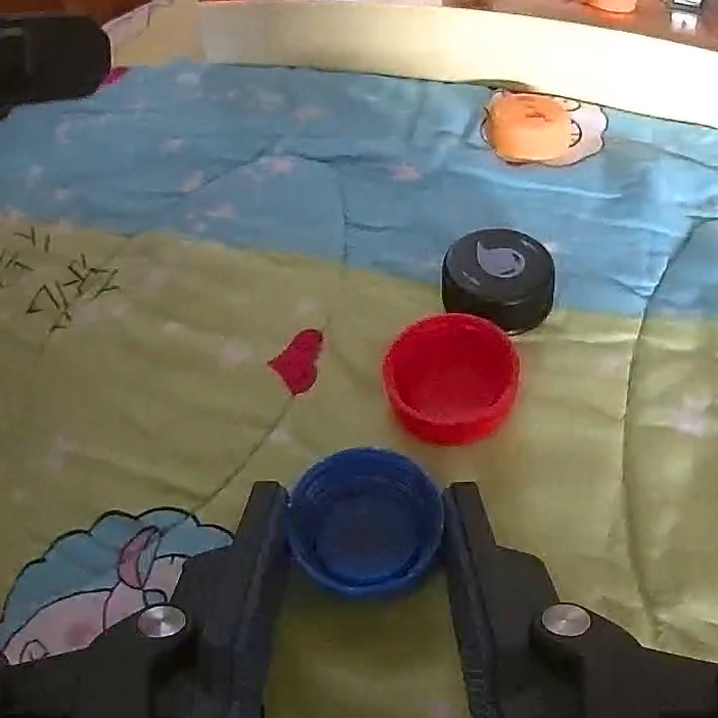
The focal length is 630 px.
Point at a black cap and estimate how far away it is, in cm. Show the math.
Pixel: (497, 279)
Edge pixels: (443, 257), (554, 296)
Size in the image = √((554 − 443)² + (296 − 257)²) = 118 px
Actual size ≈ 3.0 cm
Depth = focal length × actual size ÷ size in the image = 630 × 3.0 ÷ 118 = 16.0 cm
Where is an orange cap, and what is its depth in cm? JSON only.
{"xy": [531, 126], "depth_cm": 20.2}
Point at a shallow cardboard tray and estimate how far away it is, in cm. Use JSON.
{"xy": [526, 52], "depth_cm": 22.5}
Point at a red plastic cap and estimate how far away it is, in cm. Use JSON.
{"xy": [451, 379], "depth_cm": 14.6}
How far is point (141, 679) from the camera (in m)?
0.07
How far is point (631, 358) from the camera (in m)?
0.15
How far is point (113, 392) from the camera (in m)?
0.16
